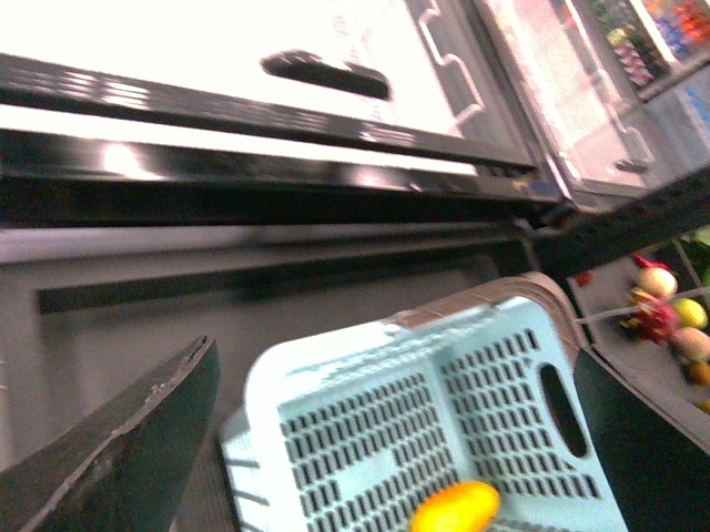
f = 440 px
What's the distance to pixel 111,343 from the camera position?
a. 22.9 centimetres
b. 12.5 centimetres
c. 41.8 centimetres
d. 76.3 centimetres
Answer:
c
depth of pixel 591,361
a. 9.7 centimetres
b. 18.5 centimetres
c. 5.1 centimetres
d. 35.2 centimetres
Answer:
a
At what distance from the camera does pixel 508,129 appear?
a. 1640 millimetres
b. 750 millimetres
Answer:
b
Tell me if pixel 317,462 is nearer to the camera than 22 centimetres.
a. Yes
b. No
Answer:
b
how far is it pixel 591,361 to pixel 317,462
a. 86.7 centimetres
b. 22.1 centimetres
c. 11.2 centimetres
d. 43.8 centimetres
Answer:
d
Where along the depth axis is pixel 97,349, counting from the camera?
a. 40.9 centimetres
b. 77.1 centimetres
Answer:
a
